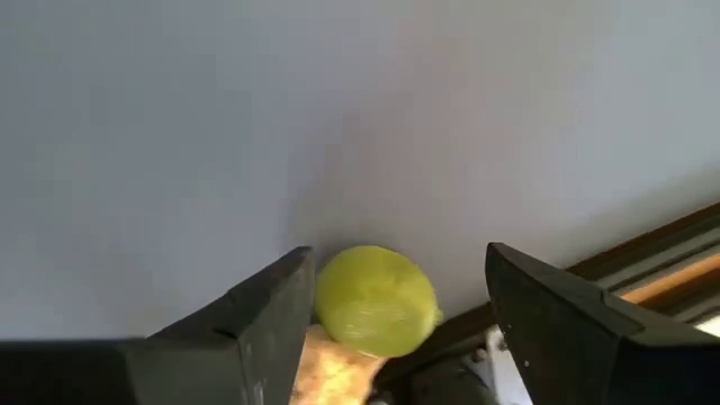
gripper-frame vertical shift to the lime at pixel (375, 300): 4.3cm down
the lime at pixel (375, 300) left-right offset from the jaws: 0.4cm left
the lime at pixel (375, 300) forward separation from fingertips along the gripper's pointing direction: 4.3cm
